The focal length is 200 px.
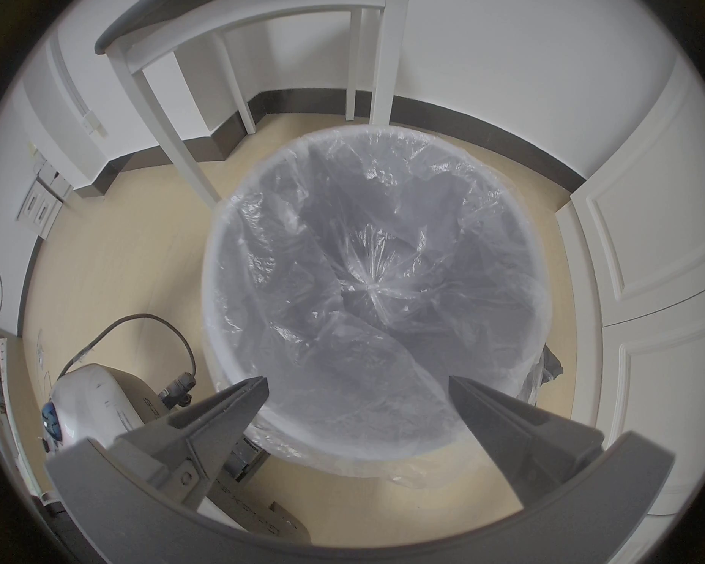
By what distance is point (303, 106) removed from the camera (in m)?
0.528

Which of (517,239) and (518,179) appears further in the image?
(518,179)

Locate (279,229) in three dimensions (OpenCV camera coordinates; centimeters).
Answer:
(-5.8, -4.2, 15.0)

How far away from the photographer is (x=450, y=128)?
0.510 metres

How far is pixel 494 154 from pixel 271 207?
31.05 inches

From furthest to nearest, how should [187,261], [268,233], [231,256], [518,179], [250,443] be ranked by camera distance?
[518,179], [187,261], [250,443], [268,233], [231,256]

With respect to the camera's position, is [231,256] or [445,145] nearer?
[231,256]

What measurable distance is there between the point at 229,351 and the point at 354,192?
16.7 cm

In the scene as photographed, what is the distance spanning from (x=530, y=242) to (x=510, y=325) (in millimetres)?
66

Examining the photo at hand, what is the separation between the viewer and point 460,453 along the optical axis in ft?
0.837

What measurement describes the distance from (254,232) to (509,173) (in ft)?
2.523

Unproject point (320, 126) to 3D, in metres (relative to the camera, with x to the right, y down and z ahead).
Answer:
(-0.102, -0.494, 0.523)

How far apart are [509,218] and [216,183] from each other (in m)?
0.631

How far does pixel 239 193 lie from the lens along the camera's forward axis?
119mm

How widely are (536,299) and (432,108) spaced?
2.215ft

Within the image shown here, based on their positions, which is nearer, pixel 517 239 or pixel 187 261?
pixel 517 239

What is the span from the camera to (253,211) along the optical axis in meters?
0.126

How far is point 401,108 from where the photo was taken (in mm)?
490

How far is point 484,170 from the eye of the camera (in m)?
0.136

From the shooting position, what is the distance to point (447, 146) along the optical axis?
0.469 feet

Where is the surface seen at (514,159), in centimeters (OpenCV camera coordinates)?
(59.7, -45.4, 51.8)

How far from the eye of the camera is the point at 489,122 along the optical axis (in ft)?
1.449

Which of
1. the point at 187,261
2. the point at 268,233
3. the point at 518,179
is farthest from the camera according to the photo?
the point at 518,179
